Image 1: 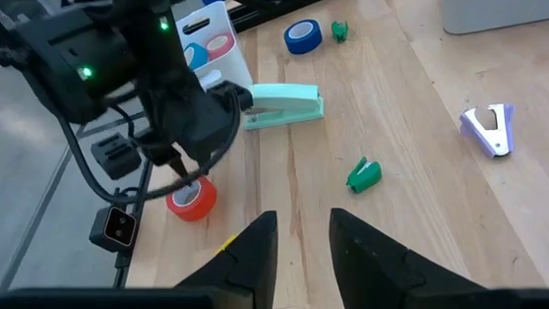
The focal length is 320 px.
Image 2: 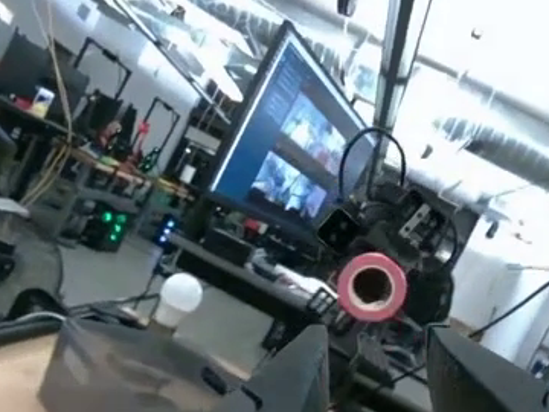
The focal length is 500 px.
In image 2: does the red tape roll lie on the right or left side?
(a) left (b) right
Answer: b
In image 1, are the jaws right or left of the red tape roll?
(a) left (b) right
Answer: b
